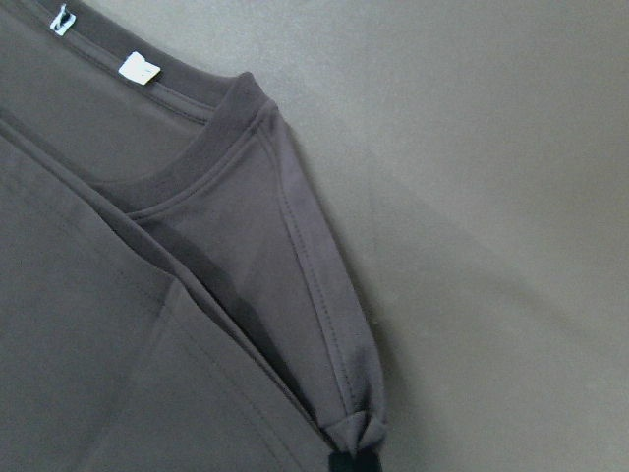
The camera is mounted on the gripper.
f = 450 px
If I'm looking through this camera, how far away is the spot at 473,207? roughly 198 mm
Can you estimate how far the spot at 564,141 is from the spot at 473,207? roughly 47 mm
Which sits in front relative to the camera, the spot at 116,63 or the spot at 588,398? the spot at 588,398
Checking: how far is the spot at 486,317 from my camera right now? roughly 194 mm
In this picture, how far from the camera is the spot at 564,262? roughly 190 mm
